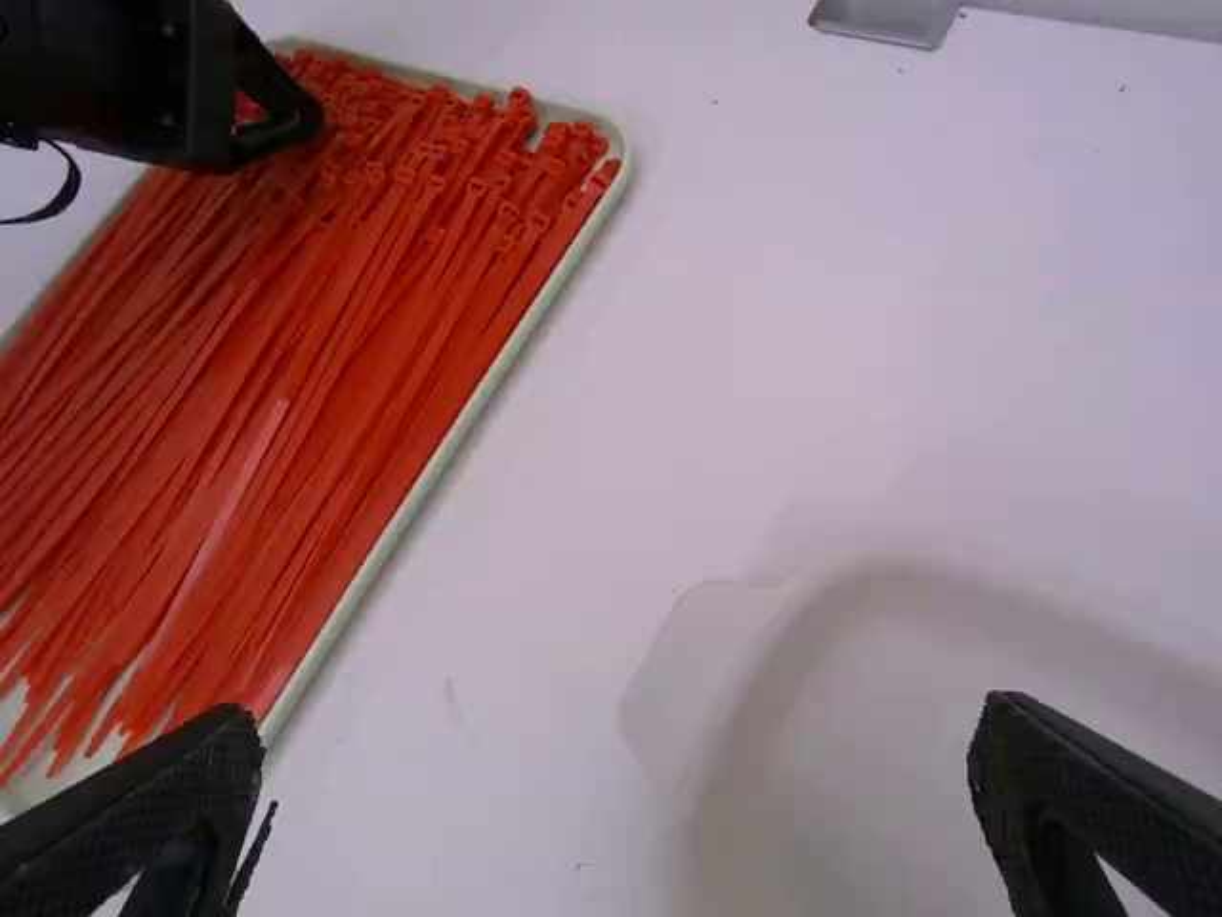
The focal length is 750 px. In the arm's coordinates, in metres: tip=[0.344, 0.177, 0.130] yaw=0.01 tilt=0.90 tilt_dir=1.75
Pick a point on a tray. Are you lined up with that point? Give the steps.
Tray: at (31, 788)
Where the gripper would land if it went straight down: (715, 778)
Gap right in the picture: about -0.270 m
Gap up in the picture: about -0.001 m
Picture right, in the arm's axes = (cos(yaw), sin(yaw)) = (cos(0.01), sin(0.01)) = (1.000, 0.010)
Picture up, in the arm's axes = (-sin(yaw), cos(yaw)) = (-0.010, 1.000)
Move = gap right * picture right + gap up * picture up = -0.270 * (1.000, 0.010) + (-0.001) * (-0.010, 1.000) = (-0.270, -0.004) m
New position = tip + move = (0.344, 0.177) + (-0.270, -0.004) = (0.074, 0.173) m
Distance to move = sqrt((-0.270)^2 + (-0.004)^2) = 0.270 m
Lined up (within 0.02 m)? 0.270 >= 0.02, so no
